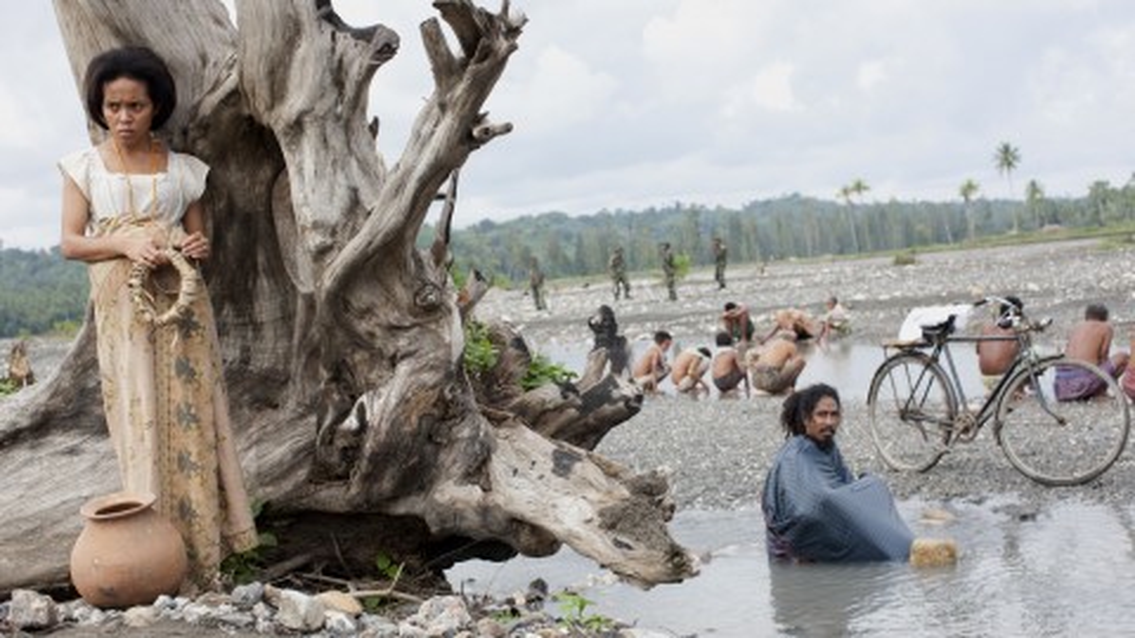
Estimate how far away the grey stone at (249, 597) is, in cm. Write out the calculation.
Opposite edges: (230, 595), (263, 595)
Physical span: about 14.1 cm
Apparent span = 263 - 230 = 33 px
Focal length: about 1530 px
Depth = focal length * physical span / apparent span = 1530 * 14.1 / 33 = 653.7 cm
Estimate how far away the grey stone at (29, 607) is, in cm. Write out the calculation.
Opposite edges: (5, 614), (59, 614)
Physical span: about 21.1 cm
Apparent span = 59 - 5 = 54 px
Depth = focal length * physical span / apparent span = 1530 * 21.1 / 54 = 597.8 cm
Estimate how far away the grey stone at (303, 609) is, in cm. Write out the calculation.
Opposite edges: (276, 610), (324, 610)
Physical span: about 19.2 cm
Apparent span = 324 - 276 = 48 px
Depth = focal length * physical span / apparent span = 1530 * 19.2 / 48 = 612.0 cm
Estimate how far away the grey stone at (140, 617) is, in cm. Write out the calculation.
Opposite edges: (122, 618), (157, 615)
Physical span: about 13.7 cm
Apparent span = sqrt((157 - 122)^2 + (618 - 615)^2) = 35 px
Depth = focal length * physical span / apparent span = 1530 * 13.7 / 35 = 598.9 cm
